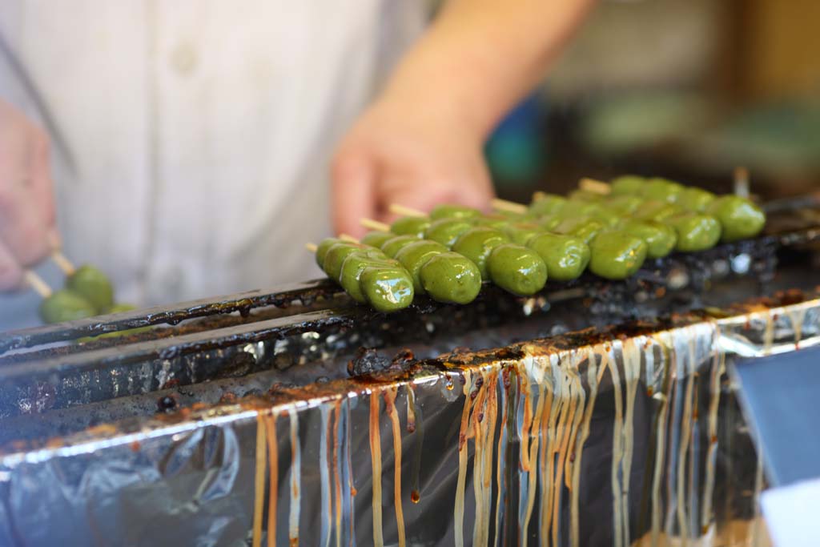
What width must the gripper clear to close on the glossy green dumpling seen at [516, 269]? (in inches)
1.3 in.
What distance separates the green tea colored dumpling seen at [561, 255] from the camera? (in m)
0.615 m.
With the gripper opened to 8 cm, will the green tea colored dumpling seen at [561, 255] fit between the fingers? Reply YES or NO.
YES.
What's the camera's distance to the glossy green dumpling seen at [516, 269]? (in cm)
59.8 cm.
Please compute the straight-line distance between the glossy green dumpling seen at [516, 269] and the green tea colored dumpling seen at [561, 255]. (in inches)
1.3 in.
